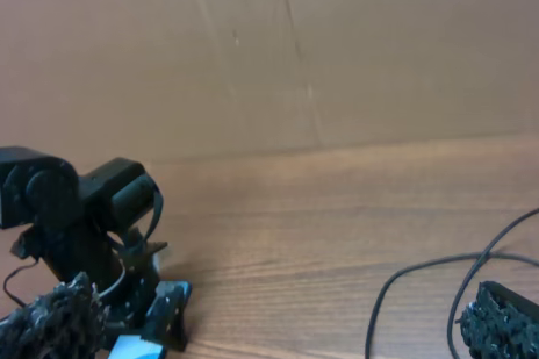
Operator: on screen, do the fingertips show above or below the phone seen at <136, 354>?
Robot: Above
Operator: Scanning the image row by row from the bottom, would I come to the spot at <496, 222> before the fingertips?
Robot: No
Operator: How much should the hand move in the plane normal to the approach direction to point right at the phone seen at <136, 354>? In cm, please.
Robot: Left by 18 cm; down by 32 cm
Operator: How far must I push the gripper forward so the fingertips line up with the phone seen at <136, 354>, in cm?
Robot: 23 cm
